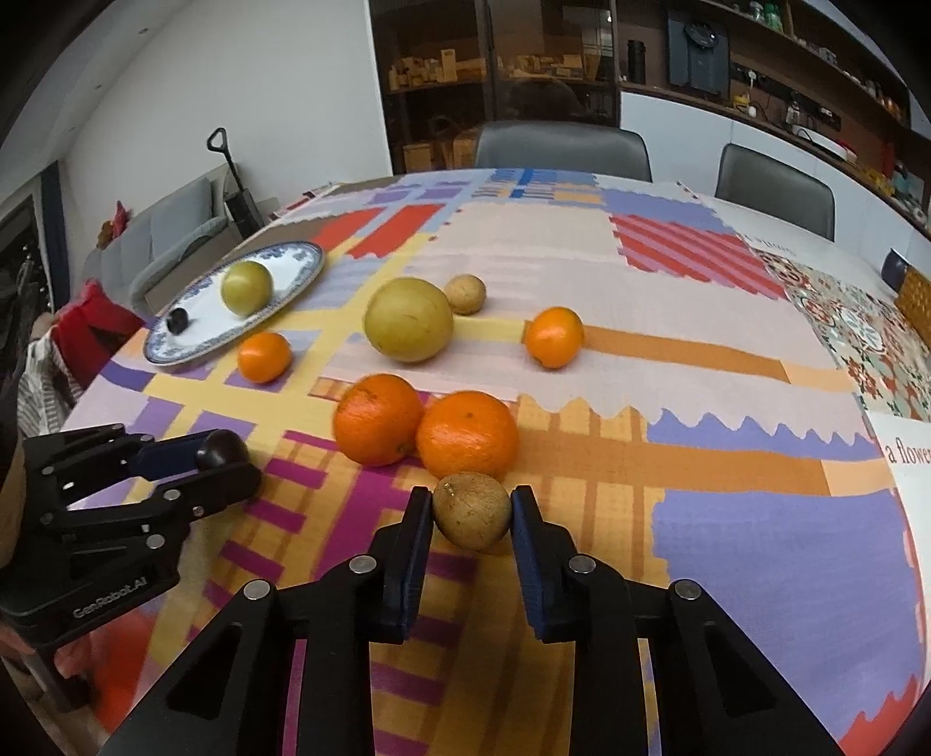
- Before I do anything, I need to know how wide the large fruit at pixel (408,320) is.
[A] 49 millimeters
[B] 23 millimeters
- A
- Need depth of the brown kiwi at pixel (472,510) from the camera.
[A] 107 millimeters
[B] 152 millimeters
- A
